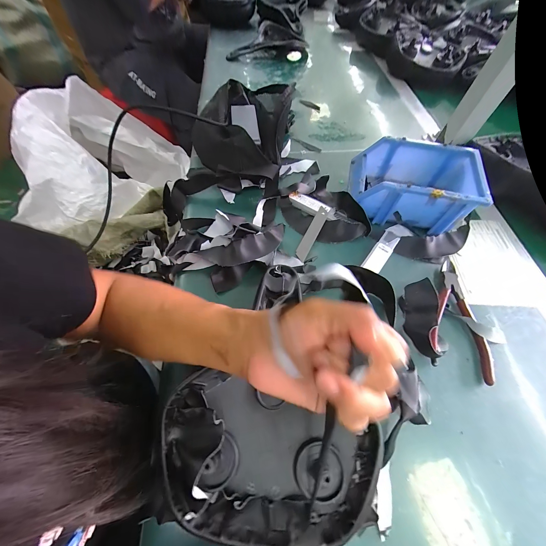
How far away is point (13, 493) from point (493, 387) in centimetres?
41.3

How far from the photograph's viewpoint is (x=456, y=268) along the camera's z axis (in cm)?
33.7

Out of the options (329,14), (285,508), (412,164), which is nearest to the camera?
(285,508)

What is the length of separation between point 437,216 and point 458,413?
0.26 metres

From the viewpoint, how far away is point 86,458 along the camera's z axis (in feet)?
0.45

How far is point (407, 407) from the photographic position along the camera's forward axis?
245mm

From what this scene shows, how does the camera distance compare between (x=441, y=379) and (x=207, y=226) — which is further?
(x=207, y=226)

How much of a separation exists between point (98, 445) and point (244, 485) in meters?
0.12

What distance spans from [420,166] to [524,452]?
0.40 metres

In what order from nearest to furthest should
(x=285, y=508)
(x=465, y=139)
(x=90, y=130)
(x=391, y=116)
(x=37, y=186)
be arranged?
(x=285, y=508) < (x=465, y=139) < (x=391, y=116) < (x=37, y=186) < (x=90, y=130)

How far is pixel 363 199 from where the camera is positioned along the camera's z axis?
351 mm

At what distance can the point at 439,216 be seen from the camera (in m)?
0.35

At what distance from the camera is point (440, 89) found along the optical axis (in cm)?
65.6

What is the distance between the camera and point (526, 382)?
27.3cm

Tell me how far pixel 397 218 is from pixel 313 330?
0.31 m

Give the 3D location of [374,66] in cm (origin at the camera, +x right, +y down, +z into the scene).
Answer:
(31.7, -64.4, 72.9)

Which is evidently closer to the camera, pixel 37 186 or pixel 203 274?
pixel 203 274

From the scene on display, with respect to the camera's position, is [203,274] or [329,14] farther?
[329,14]

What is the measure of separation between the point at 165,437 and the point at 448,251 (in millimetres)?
428

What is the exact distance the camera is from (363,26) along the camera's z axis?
0.74 m

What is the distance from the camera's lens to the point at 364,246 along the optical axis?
0.35 m

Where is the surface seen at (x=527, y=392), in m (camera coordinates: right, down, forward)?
(0.294, 0.138, 0.269)

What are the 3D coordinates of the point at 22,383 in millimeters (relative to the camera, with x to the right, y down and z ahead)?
(-133, 58, 123)
